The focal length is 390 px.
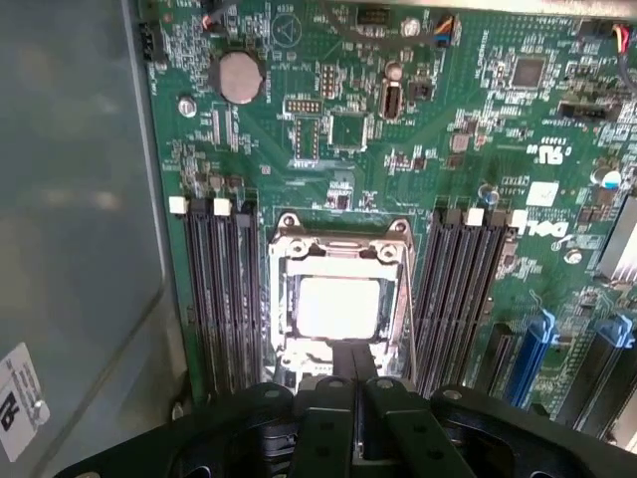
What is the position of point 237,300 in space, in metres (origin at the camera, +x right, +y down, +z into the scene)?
(-0.044, 0.031, 0.216)

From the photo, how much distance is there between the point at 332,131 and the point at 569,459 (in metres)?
0.144

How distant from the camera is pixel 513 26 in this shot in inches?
6.12

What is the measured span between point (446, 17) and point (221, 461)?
17.0cm

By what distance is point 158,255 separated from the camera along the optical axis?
199mm

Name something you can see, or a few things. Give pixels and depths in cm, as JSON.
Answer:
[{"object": "green circuit board", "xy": [339, 170], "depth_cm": 18.5}, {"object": "thin locking lever", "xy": [410, 309], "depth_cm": 21.6}, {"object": "cpu cover", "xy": [339, 261], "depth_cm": 19.9}]

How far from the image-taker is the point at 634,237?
0.605ft

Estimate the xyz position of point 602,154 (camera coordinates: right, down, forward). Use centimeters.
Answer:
(13.1, -4.1, 17.8)

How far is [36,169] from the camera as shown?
10.8 centimetres

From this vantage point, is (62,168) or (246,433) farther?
(62,168)

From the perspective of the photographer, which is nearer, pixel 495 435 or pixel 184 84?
pixel 495 435

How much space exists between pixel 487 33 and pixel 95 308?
18.6 centimetres

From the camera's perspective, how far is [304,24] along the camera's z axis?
6.21 inches

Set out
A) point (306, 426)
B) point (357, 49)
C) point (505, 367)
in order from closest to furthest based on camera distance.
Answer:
point (306, 426)
point (357, 49)
point (505, 367)

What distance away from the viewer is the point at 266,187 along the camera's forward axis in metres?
0.190

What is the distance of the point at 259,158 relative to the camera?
184mm

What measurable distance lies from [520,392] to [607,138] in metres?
0.151

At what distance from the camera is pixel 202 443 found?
0.084 meters
